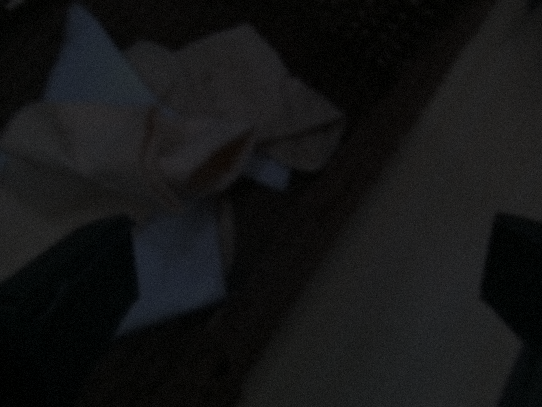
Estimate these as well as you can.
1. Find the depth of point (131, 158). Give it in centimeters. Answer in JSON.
{"estimate_cm": 17.0}
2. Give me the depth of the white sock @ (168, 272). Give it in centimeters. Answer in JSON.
{"estimate_cm": 21.1}
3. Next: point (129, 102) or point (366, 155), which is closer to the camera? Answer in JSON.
{"estimate": "point (366, 155)"}
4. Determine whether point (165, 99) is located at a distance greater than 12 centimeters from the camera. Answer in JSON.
{"estimate": true}
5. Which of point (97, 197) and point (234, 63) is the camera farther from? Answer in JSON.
{"estimate": "point (234, 63)"}
